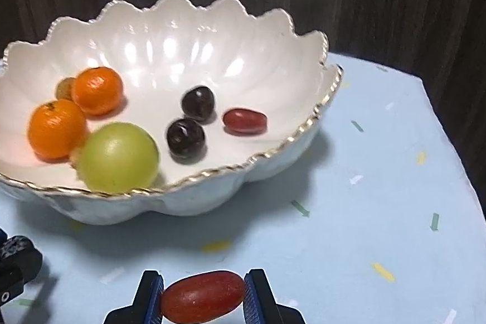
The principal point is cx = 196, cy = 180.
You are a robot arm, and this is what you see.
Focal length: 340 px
Q1. Locate the dark blueberry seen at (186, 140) in 3D relative to the camera. Output x, y, z in inches, where the axes are x right, y up, z backward.
A1. [-0.4, 1.3, -9.0]

